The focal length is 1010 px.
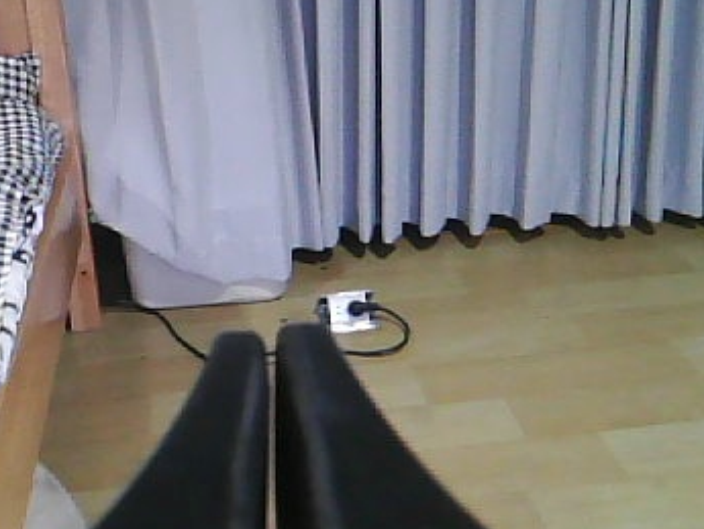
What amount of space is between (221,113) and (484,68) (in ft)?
1.970

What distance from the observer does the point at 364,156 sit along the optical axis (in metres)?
2.248

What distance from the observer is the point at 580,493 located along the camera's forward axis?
1633 millimetres

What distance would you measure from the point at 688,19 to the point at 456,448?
113.5 cm

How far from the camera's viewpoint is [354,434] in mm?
95

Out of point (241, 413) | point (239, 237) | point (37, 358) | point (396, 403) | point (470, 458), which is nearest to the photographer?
point (241, 413)

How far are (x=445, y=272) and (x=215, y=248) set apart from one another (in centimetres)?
53.5

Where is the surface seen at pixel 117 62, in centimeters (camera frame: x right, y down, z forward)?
(-46.4, -39.9, 195.4)

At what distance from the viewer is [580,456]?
1712mm

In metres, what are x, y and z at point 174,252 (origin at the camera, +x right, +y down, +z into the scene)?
(-0.356, -0.023, 2.025)

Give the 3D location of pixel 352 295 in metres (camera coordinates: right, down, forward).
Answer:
(0.000, 0.063, 2.126)

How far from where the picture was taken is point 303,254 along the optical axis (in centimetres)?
236.5

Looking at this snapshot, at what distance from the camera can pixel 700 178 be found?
7.867 ft

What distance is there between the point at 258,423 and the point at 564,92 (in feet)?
7.514

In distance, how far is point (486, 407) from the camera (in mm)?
1834

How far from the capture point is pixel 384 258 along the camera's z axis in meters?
2.353

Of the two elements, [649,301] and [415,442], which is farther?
[649,301]

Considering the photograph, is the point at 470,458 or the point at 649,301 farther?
the point at 649,301

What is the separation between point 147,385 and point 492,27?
104.4cm

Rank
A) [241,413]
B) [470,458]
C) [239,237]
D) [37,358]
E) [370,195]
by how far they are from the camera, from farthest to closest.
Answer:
[370,195] > [239,237] > [470,458] > [37,358] > [241,413]

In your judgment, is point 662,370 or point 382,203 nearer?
point 662,370

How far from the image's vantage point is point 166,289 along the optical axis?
6.963ft

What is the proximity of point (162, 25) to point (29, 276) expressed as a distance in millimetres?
781
